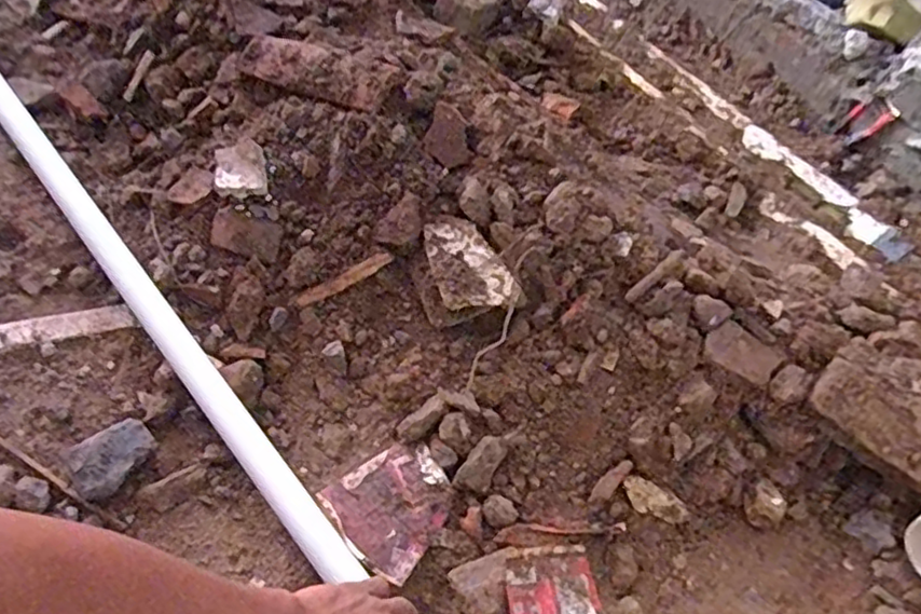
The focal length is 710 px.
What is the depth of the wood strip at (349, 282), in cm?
71.7
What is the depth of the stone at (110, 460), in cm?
63.5
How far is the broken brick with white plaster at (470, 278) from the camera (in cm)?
70.5
